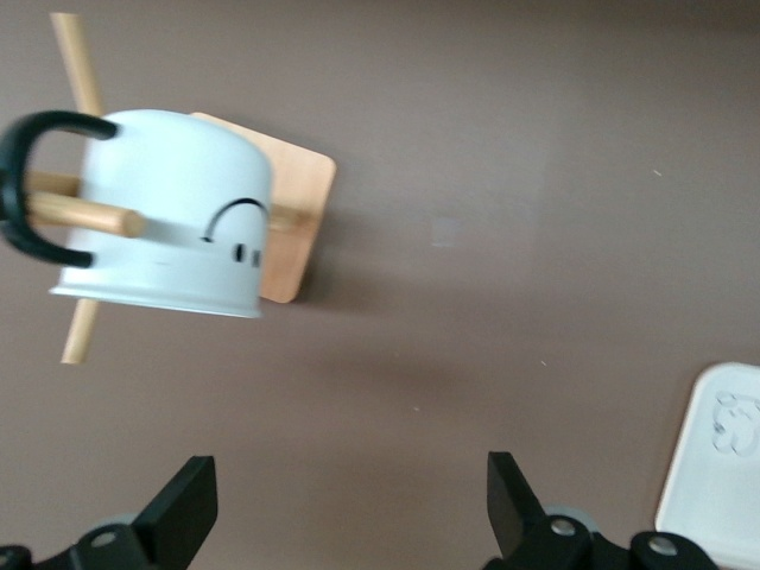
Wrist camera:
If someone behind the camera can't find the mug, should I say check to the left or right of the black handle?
right
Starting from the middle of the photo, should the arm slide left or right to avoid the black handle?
right
